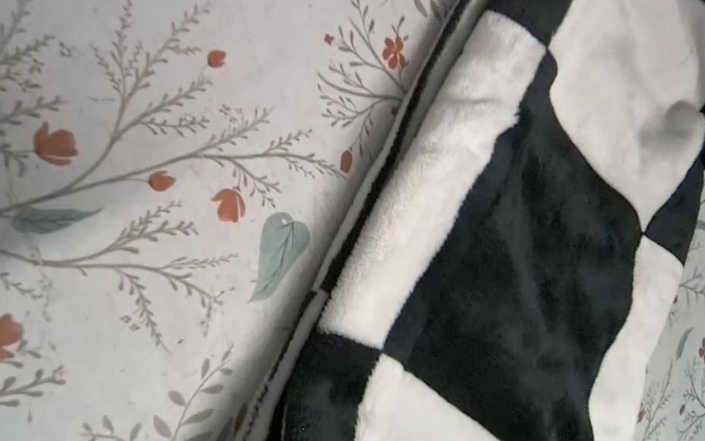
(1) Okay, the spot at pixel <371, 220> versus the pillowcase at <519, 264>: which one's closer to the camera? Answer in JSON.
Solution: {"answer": "spot at pixel <371, 220>"}
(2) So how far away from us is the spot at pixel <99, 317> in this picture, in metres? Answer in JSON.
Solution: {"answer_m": 0.153}
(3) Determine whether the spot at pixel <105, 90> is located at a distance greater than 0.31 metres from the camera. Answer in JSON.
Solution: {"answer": false}
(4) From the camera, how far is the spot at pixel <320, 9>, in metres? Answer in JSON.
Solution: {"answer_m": 0.196}
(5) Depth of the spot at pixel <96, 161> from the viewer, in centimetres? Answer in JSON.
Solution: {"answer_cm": 15.2}
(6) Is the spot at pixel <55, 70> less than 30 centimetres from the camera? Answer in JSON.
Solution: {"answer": true}
